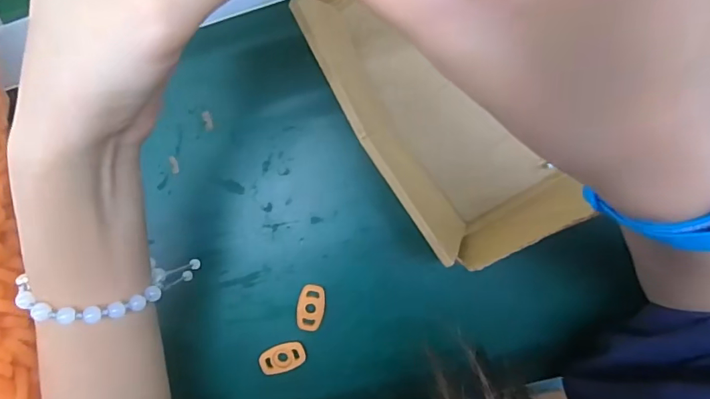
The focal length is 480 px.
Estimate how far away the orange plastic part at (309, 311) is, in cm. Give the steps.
Opposite edges: (314, 284), (307, 332)
Actual size ≈ 3.4 cm
Apparent size = sqrt((314 - 307)^2 + (332 - 284)^2) = 49 px
Distance from the camera = focal length * actual size / apparent size = 480 * 3.4 / 49 = 33.3 cm
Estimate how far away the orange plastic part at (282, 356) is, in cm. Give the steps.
Opposite edges: (258, 364), (306, 353)
Actual size ≈ 3.5 cm
Apparent size = sqrt((306 - 258)^2 + (364 - 353)^2) = 49 px
Distance from the camera = focal length * actual size / apparent size = 480 * 3.5 / 49 = 34.3 cm
